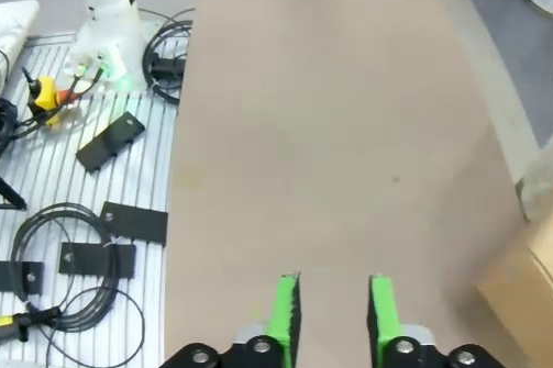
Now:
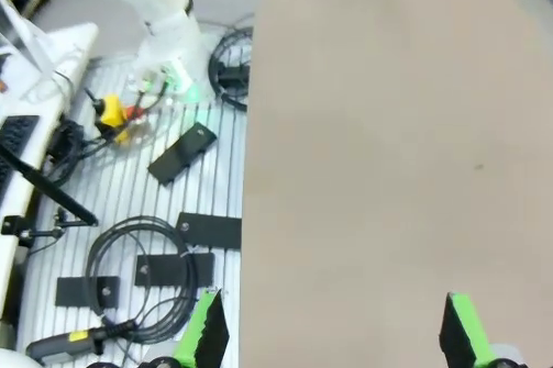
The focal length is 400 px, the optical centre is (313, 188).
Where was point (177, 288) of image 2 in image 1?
[99, 278]
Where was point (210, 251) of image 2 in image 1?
[132, 242]
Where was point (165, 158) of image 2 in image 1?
[93, 146]
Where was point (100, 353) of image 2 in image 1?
[25, 339]
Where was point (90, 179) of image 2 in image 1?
[19, 161]
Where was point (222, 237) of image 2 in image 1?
[145, 230]
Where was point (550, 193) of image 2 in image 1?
[463, 209]
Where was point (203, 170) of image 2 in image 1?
[130, 161]
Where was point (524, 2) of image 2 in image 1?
[458, 20]
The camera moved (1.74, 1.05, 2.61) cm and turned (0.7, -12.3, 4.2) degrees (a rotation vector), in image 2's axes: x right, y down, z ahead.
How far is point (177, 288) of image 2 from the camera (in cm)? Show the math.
In image 1: (99, 278)
Lens distortion: too large to triangulate
Depth: about 65.7 cm
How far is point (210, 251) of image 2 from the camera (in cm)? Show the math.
In image 1: (132, 242)
Lens distortion: too large to triangulate
Depth: about 68.8 cm
